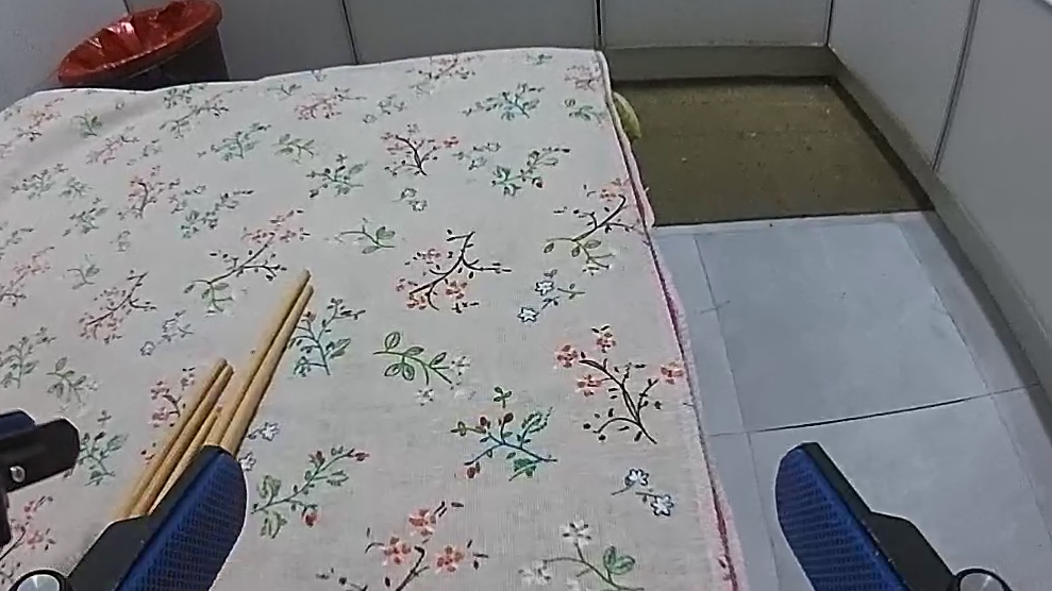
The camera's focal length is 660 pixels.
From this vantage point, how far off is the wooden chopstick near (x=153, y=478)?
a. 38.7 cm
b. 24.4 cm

b

